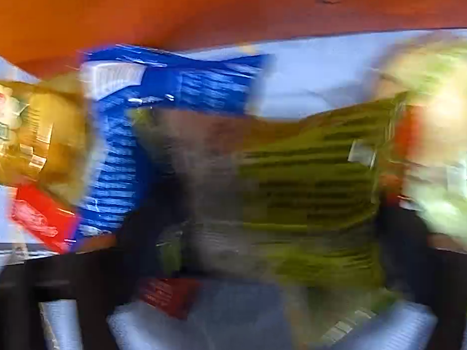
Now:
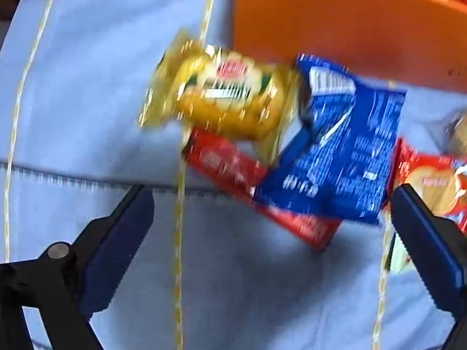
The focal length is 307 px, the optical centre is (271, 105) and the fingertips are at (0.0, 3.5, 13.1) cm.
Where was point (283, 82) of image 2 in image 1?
[67, 97]
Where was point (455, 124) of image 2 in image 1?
[372, 83]
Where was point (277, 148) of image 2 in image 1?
[85, 186]
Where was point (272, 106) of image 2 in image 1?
[49, 135]
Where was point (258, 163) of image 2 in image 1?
[71, 209]
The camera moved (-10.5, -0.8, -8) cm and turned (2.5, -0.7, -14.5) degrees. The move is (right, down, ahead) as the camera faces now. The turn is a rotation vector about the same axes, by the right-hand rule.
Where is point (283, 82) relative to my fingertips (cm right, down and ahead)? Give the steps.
In image 1: (67, 97)
Lens distortion: too large to triangulate
Estimated depth ≈ 20.3 cm
Right of the camera = (x − centre x) × depth / focal length = (283 − 271) × 20.3 / 307 = 0.8 cm
Down from the camera = (y − centre y) × depth / focal length = (82 − 105) × 20.3 / 307 = -1.5 cm
Offset = (right, down, depth) − fingertips = (0.8, -1.5, 20.3) − (0.0, 3.5, 13.1) = (0.8, -5.0, 7.2) cm
Would closing now pinch that exact spot? no
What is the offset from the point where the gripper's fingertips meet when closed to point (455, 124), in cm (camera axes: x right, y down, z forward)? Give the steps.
In image 1: (372, 83)
Lens distortion: too large to triangulate
Estimated depth ≈ 23.3 cm
Right of the camera ≈ 16.0 cm
Down from the camera ≈ 1.6 cm
Offset = (right, down, depth) − fingertips = (16.0, 1.6, 23.3) − (0.0, 3.5, 13.1) = (16.0, -1.9, 10.2) cm
Would closing now pinch that exact spot? no
